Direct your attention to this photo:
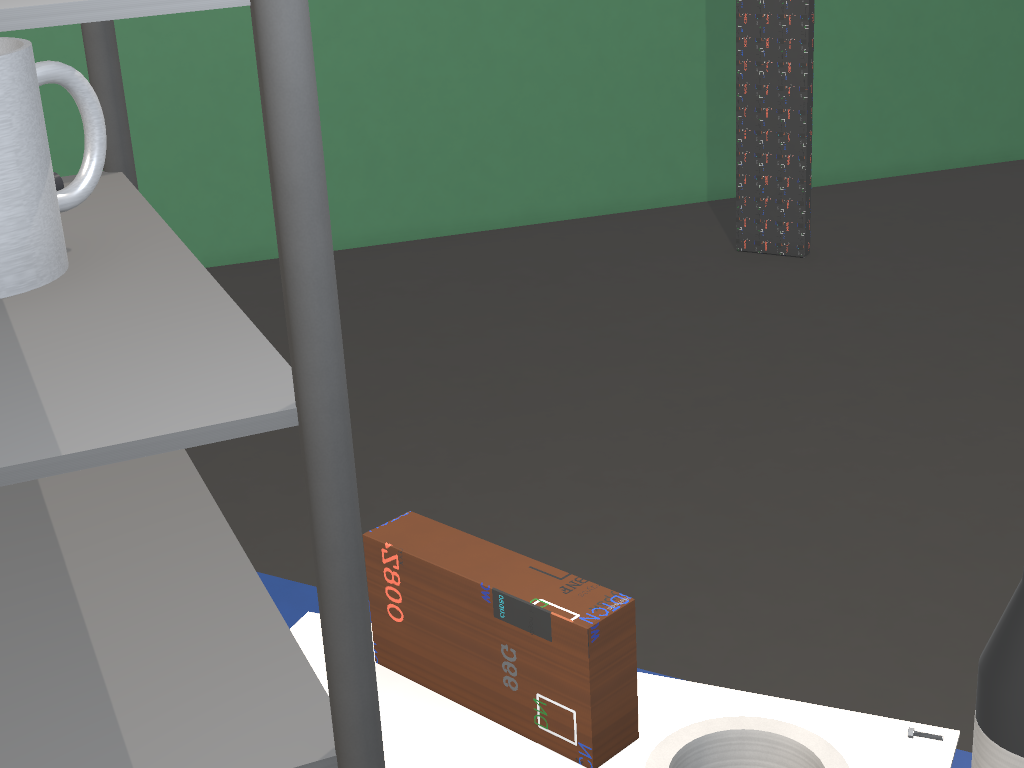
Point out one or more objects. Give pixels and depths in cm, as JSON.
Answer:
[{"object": "box", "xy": [505, 636], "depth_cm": 79.8}]

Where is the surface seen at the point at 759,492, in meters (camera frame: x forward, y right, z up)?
(2.548, 0.414, -0.181)

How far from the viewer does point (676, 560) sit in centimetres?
234.4

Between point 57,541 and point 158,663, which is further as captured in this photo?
point 57,541

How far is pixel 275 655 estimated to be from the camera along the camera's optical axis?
62.9cm

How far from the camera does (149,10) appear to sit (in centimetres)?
45.1

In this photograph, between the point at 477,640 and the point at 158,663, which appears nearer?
the point at 158,663

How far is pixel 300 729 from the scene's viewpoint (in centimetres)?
57.8

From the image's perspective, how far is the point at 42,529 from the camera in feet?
2.46

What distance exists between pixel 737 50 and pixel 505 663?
9.994ft

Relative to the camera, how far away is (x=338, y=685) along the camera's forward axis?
1.787ft

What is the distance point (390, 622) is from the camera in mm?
867

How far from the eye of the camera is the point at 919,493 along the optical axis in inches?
98.92

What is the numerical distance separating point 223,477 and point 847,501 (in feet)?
3.57

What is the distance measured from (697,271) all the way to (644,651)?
5.704 ft

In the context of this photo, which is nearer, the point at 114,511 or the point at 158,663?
the point at 158,663

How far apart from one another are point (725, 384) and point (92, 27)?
2.28 meters

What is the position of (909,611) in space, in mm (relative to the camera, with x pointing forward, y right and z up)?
(2166, 565, -323)
